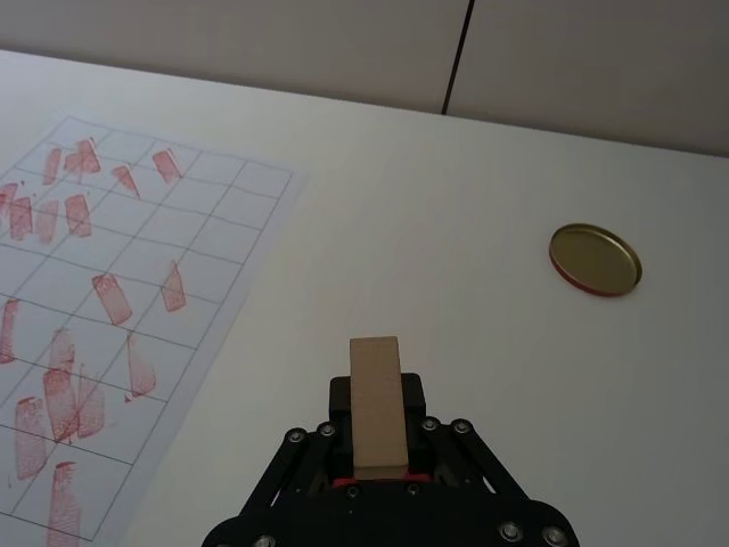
<question>what is distance of point <347, 422> to the camera
(Unit: cm) Tell me briefly.</question>
<answer>Roughly 15.4 cm.</answer>
<question>Distance of the stamp @ <376, 403> from camera < 30 cm? (yes/no)</question>
<answer>yes</answer>
<question>Quick one: point <83, 442> nearer the lens than point <631, 393>? (yes/no)</question>
<answer>yes</answer>
<question>Can you tell me which is farther away, point <133, 480> or point <431, 414>? Tell me briefly.</question>
<answer>That's point <431, 414>.</answer>
<question>How far into the scene is point <650, 392>, counting from the camera, in cm? Tell me briefly.</question>
<answer>Estimated at 26.4 cm.</answer>
<question>Quick one: depth of point <648, 529>, in cm? Tell me briefly.</question>
<answer>Point <648, 529> sits about 21.8 cm away.</answer>
